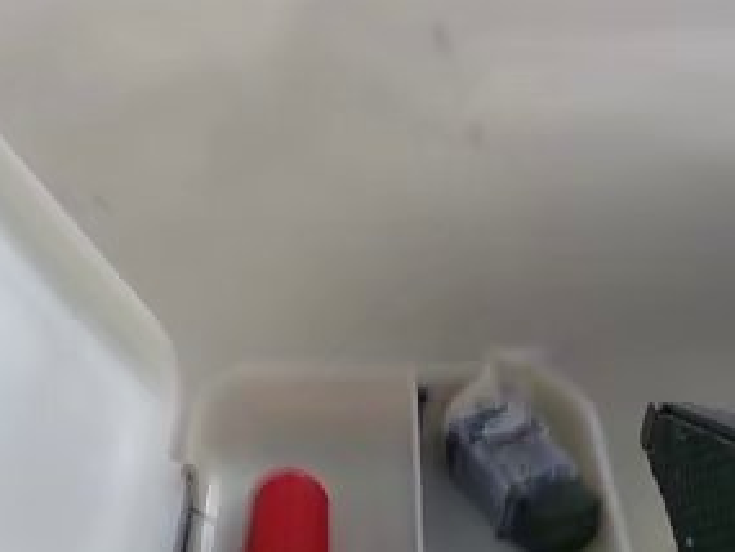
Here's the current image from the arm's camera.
In the comparison between pixel (718, 463) and pixel (488, 468), the closer to the camera is pixel (718, 463).
Pixel (189, 81) lies at roughly 13.9 inches from the camera.
The range from the camera to pixel (540, 383) is 9.2 inches.
In camera coordinates, pixel (493, 473) has a depth of 8.1 inches.
The range from the camera to pixel (14, 285) is 7.8 inches.
The distance from pixel (189, 81) to pixel (14, 285) is 6.7 inches.
Judging by eye, pixel (197, 506) is 7.9 inches from the camera.
